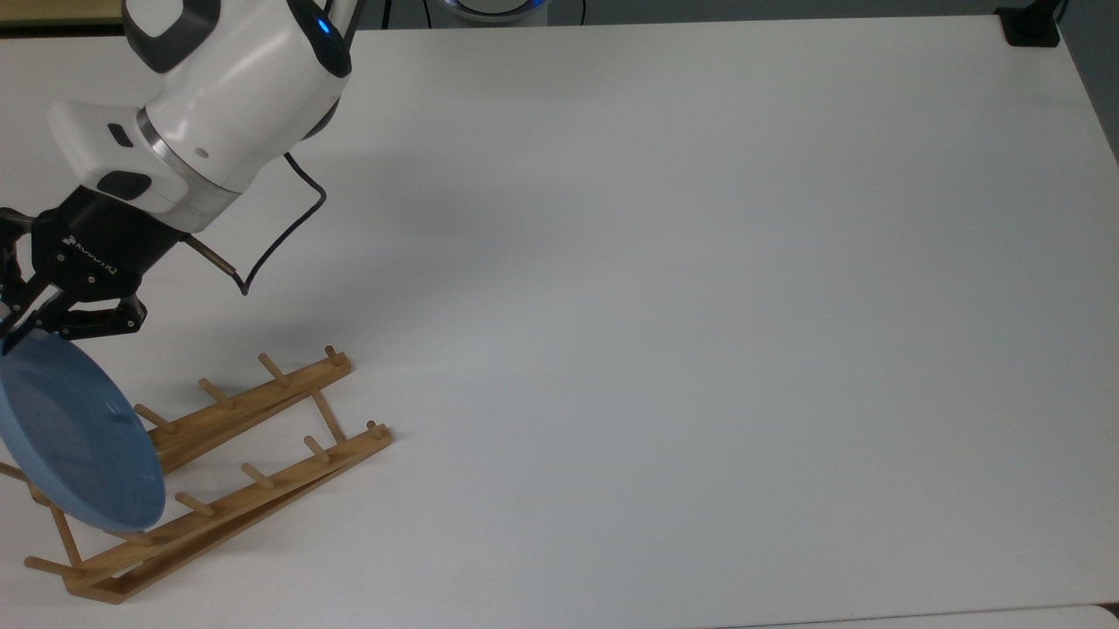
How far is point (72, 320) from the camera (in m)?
0.613
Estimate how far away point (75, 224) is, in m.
0.553
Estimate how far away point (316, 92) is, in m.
0.545
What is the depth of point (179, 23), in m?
0.536
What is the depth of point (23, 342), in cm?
60.7
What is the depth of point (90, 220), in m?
0.552
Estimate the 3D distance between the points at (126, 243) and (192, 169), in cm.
7.8
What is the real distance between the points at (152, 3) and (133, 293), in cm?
21.6
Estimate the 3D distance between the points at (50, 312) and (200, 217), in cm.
14.7
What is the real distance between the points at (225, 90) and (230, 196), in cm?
8.3
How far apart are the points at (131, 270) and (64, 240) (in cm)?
5.2
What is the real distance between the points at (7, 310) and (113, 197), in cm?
14.0
